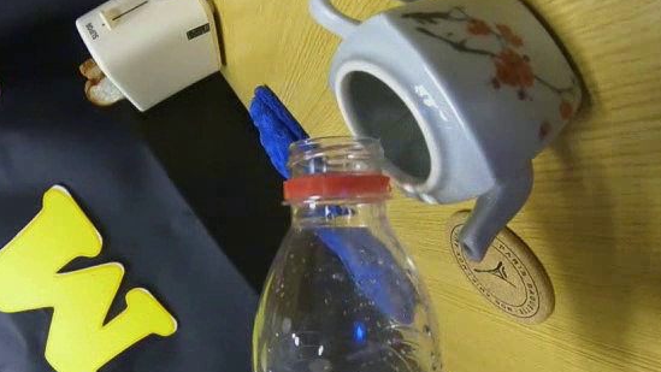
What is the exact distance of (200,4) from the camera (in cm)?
37.1

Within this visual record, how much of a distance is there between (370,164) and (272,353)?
0.059 meters

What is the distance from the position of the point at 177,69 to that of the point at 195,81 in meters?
0.067

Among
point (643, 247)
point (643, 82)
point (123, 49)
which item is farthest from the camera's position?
point (123, 49)

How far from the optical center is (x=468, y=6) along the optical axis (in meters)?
0.075

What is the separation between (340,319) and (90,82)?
1.686 ft

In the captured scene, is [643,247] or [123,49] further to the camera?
[123,49]

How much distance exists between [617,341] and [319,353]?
0.146 metres

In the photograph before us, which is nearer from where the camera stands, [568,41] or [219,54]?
[568,41]

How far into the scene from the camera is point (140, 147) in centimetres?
54.0

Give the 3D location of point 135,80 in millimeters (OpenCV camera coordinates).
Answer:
(-239, -158, 420)

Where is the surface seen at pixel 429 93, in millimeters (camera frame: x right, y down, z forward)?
(18, -20, 68)

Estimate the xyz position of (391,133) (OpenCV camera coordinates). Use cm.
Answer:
(1.6, -1.6, 10.1)

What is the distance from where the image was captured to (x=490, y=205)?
90 mm

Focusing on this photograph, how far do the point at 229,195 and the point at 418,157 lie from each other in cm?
51.1

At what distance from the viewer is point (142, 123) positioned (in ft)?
1.785

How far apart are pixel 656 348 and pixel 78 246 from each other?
67.7 centimetres

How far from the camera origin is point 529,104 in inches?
2.86

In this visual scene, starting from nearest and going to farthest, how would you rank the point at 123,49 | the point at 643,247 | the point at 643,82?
the point at 643,82 < the point at 643,247 < the point at 123,49

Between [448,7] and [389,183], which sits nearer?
[448,7]

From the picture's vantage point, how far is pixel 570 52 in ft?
0.279

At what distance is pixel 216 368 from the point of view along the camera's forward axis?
563 mm

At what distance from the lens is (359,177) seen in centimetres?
9.2
